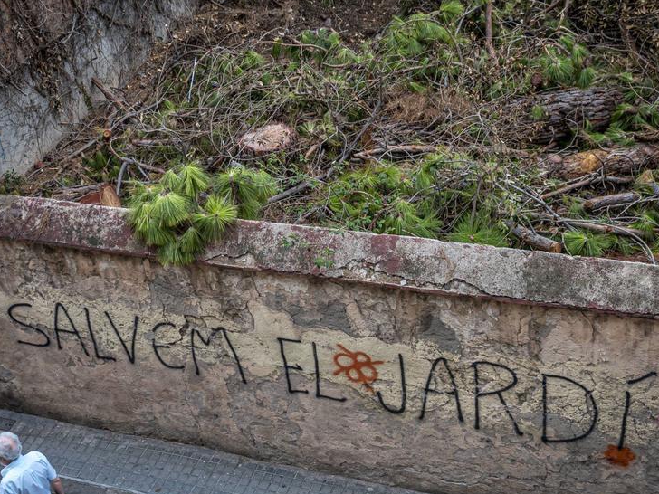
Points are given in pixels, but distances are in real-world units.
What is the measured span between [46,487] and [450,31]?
18.9ft

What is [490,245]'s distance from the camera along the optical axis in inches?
208

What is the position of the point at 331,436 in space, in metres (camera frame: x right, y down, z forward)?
(0.02, 1.38, 5.91)

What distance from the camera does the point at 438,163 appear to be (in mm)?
6463

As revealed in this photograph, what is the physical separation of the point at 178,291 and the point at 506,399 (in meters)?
2.33

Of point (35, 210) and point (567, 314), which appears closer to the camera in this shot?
point (567, 314)

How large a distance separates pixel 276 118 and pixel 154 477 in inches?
139

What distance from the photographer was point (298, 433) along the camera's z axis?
601cm

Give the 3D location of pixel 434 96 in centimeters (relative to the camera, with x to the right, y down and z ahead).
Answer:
(98, -141, 762)

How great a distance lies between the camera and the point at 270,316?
5509mm

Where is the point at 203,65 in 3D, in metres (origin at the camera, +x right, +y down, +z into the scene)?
(-1.38, -1.98, 8.93)

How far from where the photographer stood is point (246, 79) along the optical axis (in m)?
8.26

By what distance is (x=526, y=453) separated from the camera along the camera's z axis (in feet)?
17.7

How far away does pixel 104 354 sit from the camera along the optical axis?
6.24 meters

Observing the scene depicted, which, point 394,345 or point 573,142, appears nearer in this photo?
point 394,345

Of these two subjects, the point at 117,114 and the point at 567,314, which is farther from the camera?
the point at 117,114

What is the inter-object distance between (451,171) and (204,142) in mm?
2631

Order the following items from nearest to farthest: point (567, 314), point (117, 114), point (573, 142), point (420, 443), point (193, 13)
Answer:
point (567, 314), point (420, 443), point (573, 142), point (117, 114), point (193, 13)

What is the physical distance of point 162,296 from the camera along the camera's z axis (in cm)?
574

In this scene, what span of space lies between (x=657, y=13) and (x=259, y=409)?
545 cm

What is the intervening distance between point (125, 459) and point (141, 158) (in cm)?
296

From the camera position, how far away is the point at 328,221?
6.34 metres

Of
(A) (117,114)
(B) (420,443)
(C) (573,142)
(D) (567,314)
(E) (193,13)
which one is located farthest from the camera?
(E) (193,13)
